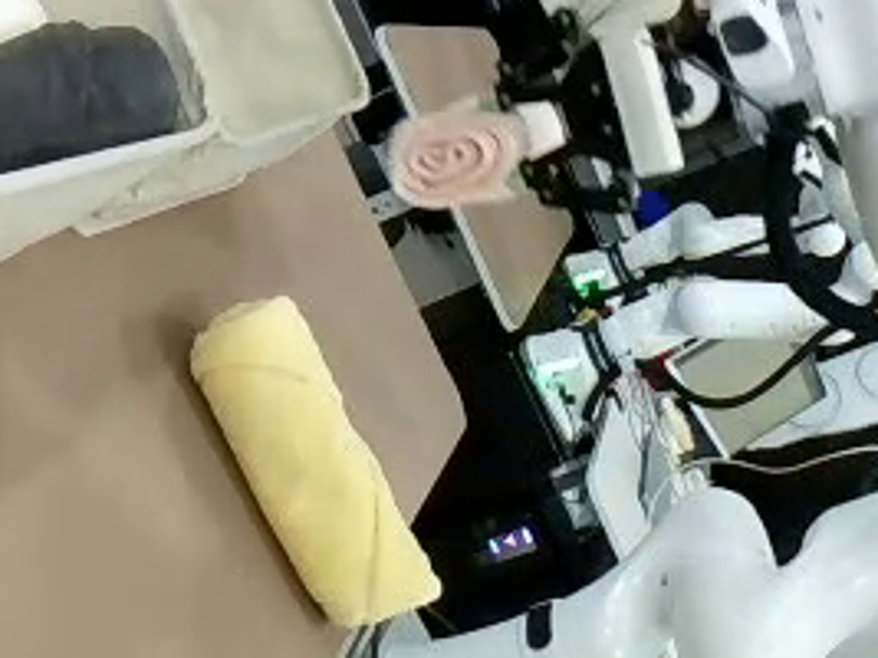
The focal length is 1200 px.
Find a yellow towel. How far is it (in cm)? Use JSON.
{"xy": [323, 491], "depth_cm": 71.5}
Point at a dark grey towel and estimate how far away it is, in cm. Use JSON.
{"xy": [60, 93], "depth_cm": 46.2}
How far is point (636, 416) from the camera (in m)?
2.583
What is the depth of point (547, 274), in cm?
239.6
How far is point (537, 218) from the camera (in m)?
2.442
